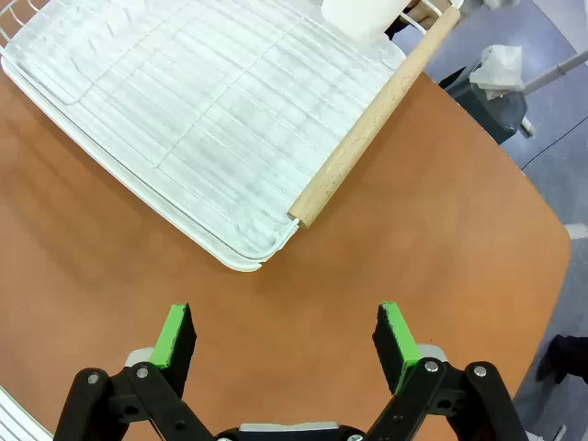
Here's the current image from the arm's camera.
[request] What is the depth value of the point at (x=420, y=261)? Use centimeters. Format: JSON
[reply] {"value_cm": 33.2}
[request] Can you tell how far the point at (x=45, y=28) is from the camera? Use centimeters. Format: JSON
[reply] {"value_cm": 28.4}
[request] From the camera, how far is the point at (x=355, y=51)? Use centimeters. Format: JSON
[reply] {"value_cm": 34.6}
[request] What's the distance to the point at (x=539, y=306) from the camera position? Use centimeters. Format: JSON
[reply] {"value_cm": 35.9}
